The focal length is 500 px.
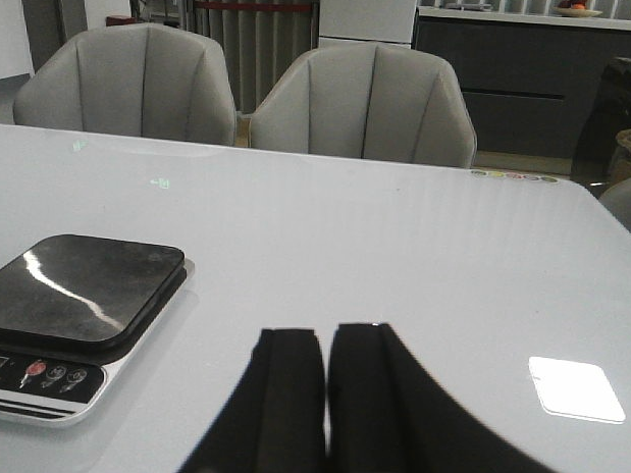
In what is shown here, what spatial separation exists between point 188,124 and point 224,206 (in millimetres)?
558

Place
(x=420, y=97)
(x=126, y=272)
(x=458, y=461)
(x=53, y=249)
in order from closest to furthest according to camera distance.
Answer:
(x=458, y=461) < (x=126, y=272) < (x=53, y=249) < (x=420, y=97)

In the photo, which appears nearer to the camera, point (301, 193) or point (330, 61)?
point (301, 193)

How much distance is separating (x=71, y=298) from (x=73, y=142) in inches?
22.72

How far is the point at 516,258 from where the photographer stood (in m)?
0.575

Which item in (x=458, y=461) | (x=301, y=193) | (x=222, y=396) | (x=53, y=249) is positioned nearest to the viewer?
(x=458, y=461)

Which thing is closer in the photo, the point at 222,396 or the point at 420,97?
the point at 222,396

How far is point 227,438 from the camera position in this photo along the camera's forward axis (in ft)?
0.259

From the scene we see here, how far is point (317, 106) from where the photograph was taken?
1128mm

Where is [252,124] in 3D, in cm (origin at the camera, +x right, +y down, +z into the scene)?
(-13.7, -24.1, 108.0)

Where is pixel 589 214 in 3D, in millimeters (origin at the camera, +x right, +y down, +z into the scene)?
(382, -31, 706)

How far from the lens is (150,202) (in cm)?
65.8

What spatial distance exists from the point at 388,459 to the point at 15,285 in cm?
40.4

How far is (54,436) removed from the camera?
318mm

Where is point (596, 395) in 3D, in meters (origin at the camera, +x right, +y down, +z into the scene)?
(0.210, 0.118, 0.382)

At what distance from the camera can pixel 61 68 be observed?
1118 mm

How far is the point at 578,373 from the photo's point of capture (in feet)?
1.325

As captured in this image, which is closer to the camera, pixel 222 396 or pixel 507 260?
pixel 222 396

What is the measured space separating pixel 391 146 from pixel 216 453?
1088 mm

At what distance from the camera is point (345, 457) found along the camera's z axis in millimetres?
76

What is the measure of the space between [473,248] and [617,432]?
0.270 m

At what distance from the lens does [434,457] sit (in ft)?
0.226

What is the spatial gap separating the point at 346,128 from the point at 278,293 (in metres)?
0.737
